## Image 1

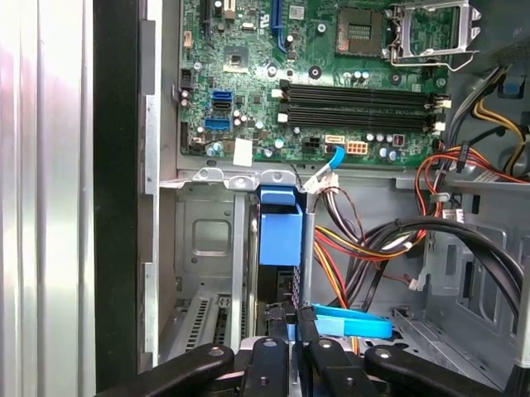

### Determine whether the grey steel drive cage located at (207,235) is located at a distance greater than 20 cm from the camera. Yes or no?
yes

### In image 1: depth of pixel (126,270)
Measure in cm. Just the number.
14.7

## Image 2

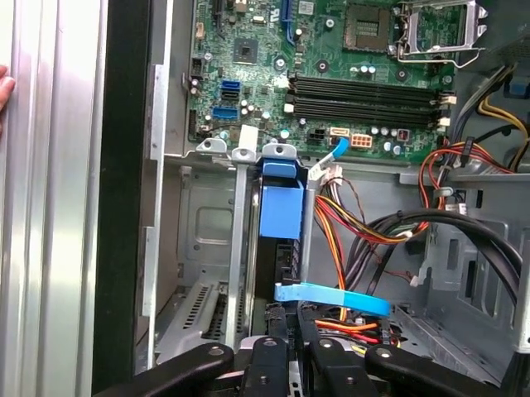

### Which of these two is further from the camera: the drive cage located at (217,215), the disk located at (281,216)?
drive cage

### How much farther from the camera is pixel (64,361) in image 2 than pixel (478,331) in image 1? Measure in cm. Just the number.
7.4

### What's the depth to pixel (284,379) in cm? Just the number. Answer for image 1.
8.9

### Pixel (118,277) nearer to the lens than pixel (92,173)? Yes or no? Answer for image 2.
yes

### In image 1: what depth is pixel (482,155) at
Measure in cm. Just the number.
32.4

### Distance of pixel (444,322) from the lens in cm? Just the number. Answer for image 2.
29.7

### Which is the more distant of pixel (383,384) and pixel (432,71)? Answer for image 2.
pixel (432,71)

